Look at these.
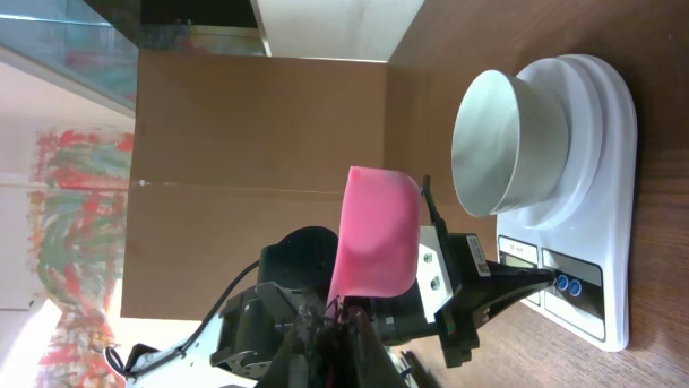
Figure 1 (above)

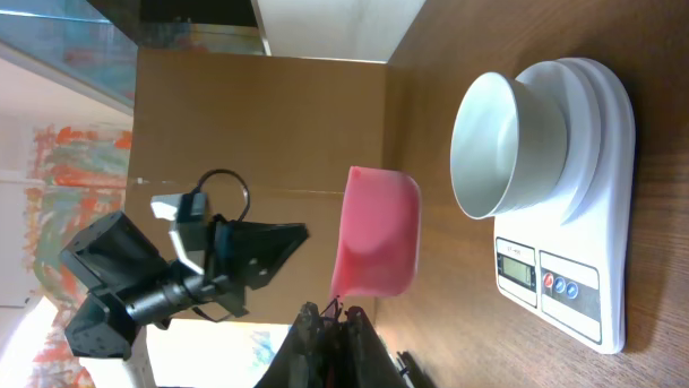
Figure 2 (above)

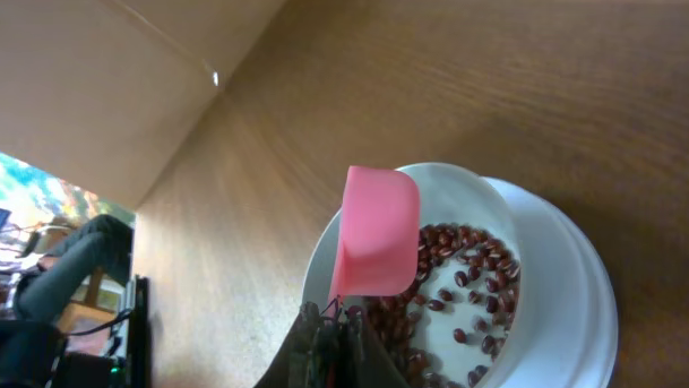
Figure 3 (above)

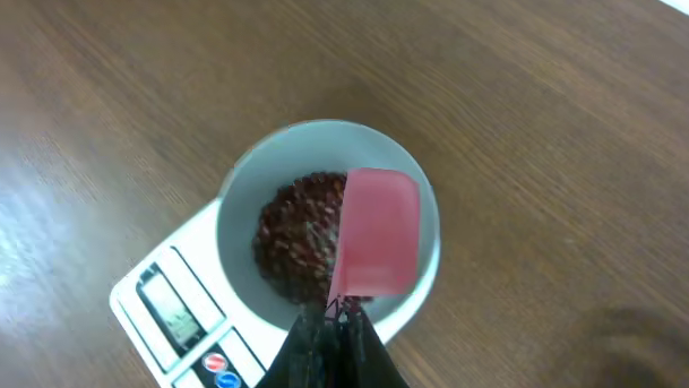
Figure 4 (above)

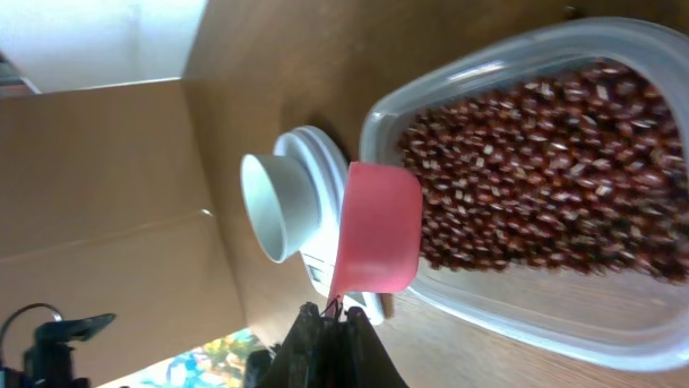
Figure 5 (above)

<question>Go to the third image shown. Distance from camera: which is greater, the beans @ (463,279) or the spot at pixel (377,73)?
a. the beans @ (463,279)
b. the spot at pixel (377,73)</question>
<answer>b</answer>
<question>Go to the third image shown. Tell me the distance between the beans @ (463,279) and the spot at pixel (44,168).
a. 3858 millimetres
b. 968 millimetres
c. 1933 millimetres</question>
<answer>b</answer>
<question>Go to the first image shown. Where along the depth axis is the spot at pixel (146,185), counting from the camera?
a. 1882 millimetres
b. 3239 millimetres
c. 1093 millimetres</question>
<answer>c</answer>
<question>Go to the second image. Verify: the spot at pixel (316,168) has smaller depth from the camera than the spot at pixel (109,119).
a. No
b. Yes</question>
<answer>b</answer>
